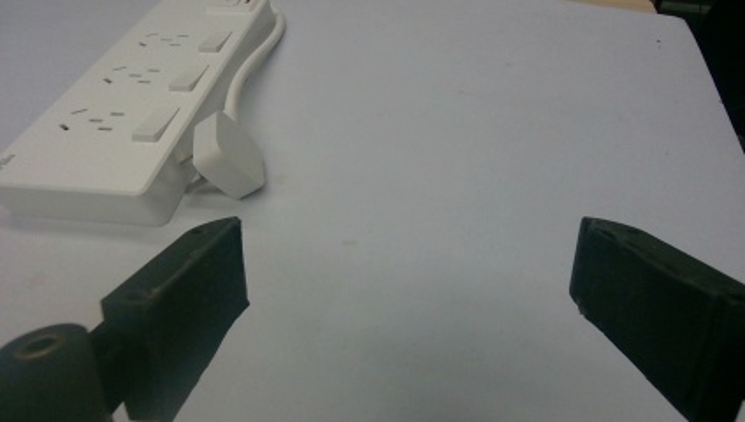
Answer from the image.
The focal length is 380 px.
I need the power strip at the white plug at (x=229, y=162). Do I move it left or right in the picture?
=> Right
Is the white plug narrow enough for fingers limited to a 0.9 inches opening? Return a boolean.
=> False
